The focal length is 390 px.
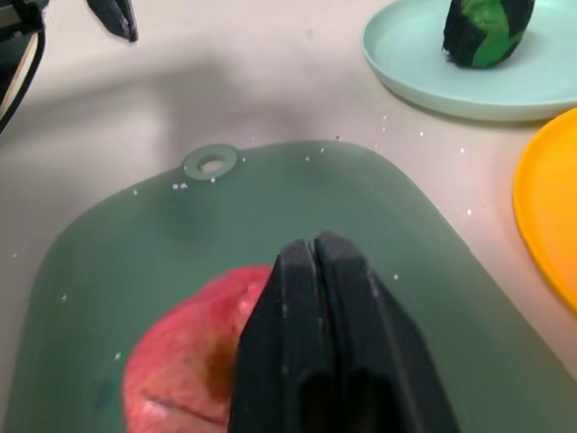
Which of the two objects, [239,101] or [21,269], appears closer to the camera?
[21,269]

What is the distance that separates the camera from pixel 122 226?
0.221m

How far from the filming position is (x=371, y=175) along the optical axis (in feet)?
0.752

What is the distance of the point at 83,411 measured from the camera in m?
0.156

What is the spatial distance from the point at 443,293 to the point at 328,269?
11.7 cm

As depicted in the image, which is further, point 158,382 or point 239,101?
point 239,101

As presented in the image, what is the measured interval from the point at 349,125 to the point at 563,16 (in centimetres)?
19.9

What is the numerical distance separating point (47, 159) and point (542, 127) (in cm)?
33.6

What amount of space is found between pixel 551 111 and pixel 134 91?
30.8cm

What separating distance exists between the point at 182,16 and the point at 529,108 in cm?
36.6

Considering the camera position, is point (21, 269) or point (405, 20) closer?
point (21, 269)

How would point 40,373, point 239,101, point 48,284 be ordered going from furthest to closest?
point 239,101, point 48,284, point 40,373

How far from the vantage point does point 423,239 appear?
196 millimetres

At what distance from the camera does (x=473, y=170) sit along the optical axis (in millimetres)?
225

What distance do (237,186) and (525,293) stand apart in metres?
0.156

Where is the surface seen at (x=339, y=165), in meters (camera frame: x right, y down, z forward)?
(0.031, -0.030, 0.237)

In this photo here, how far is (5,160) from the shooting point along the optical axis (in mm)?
285

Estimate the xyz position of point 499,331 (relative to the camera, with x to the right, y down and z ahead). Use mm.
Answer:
(86, 47, 161)

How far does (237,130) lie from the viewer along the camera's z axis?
10.88 inches

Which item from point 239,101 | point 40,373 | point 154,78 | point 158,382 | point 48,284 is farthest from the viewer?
point 154,78

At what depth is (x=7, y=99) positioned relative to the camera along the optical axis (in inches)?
13.62

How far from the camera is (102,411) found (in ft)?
0.507

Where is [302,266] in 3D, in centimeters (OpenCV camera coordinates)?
(0.3, 1.0, 8.0)
